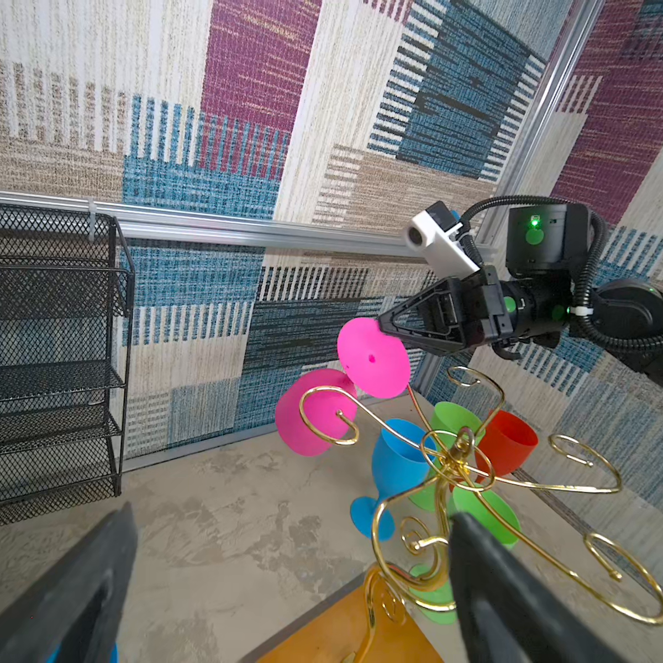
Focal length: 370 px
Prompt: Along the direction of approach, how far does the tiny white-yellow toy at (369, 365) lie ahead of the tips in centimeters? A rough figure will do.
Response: can't see any tiny white-yellow toy

Prompt: Could you work out how far sideways the hand has to go to line up with the rack at (462, 459) in centimeters? A rough figure will do.
Response: right by 14cm

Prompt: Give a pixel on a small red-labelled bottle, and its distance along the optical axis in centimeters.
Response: not found

